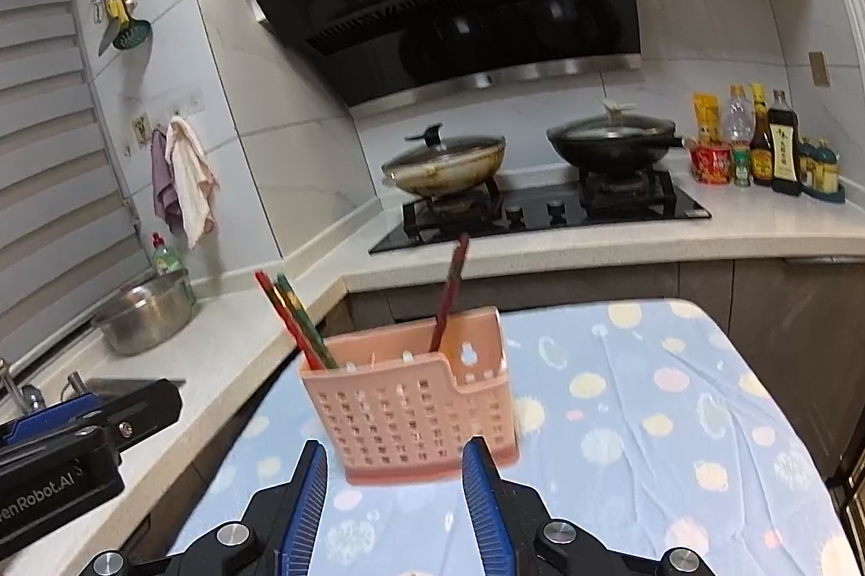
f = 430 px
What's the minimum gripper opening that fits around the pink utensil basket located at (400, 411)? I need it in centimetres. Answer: Maybe 17.8 centimetres.
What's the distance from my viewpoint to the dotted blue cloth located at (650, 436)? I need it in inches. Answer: 14.6 inches.
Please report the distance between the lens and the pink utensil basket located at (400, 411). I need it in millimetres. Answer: It's 378 millimetres away.
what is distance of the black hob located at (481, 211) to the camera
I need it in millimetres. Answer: 968 millimetres, roughly.
